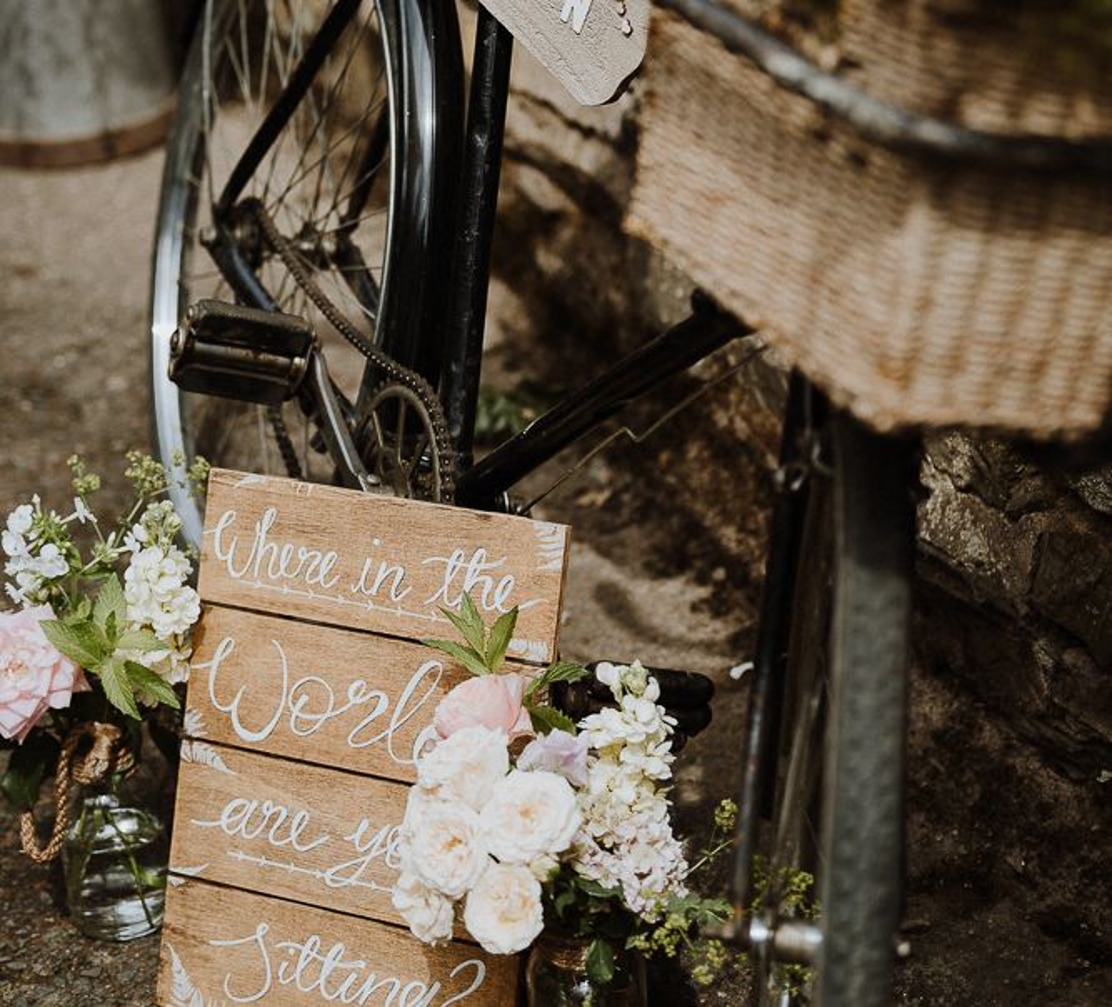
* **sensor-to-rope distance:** 1.68 metres.
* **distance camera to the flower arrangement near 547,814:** 1.44 metres.
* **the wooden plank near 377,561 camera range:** 1.60 metres.
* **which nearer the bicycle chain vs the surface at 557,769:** The surface at 557,769.
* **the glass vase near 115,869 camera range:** 1.75 metres.
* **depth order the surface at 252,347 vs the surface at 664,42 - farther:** The surface at 252,347.
